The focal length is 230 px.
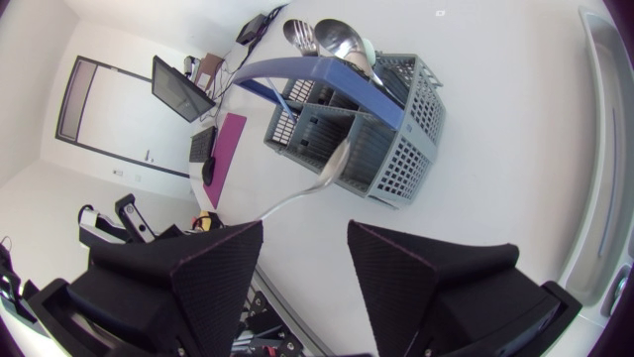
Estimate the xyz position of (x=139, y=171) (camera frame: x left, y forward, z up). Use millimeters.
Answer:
(2118, 2251, -48)

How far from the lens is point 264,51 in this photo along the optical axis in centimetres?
82.4

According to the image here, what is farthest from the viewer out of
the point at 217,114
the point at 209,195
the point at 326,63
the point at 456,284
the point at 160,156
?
the point at 160,156

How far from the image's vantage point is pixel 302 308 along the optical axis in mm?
358

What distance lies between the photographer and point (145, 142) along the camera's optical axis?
2216 mm

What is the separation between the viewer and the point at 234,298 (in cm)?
7.7

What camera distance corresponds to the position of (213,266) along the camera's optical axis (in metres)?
0.062

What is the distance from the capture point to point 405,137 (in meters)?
0.192

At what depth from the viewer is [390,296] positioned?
66 mm

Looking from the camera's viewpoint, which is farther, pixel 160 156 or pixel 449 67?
pixel 160 156

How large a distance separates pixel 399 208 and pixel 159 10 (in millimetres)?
1904

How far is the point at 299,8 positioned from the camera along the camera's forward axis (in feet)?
2.325

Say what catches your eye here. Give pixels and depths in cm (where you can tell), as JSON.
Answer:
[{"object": "basket", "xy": [396, 140], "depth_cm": 18.8}, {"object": "spoon", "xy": [322, 178]}]

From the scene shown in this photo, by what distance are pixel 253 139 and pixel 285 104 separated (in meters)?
0.344

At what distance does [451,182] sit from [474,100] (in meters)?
0.117

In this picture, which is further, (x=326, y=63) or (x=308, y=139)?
(x=308, y=139)

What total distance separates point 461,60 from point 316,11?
0.535m

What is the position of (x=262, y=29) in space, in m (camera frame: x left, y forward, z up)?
(0.220, 0.920, 0.661)
